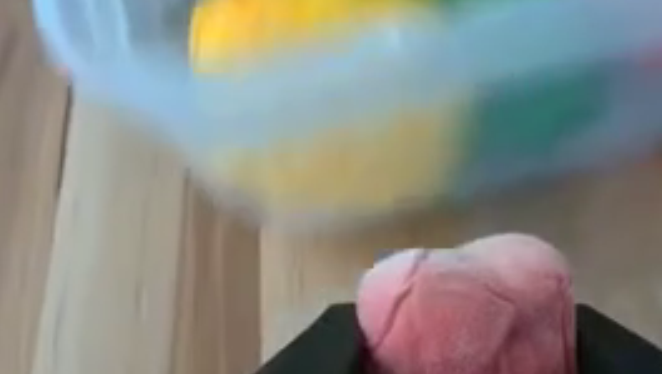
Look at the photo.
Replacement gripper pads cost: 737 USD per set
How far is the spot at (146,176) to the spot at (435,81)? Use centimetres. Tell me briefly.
My estimate is 8.9 cm.
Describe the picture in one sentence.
A soft-looking pink object sits between dark gripper fingers at the bottom, with a blurry translucent bin holding yellow and green items above it on a wooden surface.
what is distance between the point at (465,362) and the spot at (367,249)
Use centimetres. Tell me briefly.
It's about 7.8 cm.
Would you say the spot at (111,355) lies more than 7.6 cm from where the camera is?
yes
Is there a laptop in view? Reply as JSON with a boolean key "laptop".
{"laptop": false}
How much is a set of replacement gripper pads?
737 USD
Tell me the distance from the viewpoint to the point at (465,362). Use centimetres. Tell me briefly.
The camera is 8.9 cm from the point at (465,362).
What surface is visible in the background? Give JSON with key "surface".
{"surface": "wood planks"}
